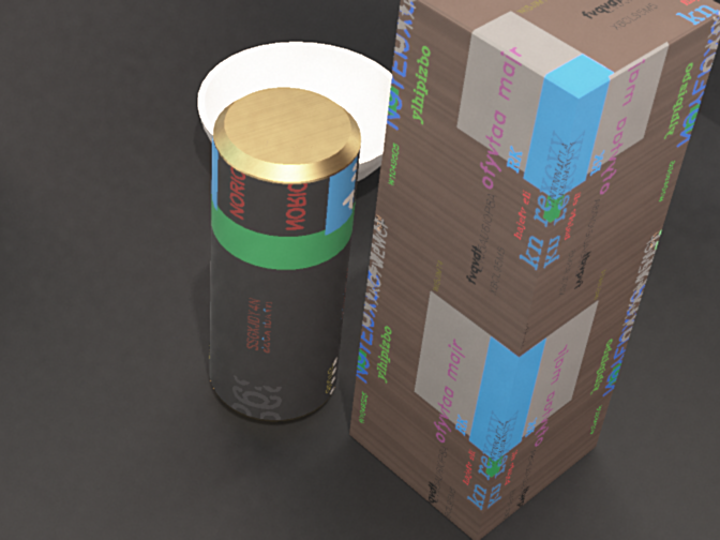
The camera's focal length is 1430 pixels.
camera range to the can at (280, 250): 512 mm
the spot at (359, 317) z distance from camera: 629 mm
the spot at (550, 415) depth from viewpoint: 527 mm
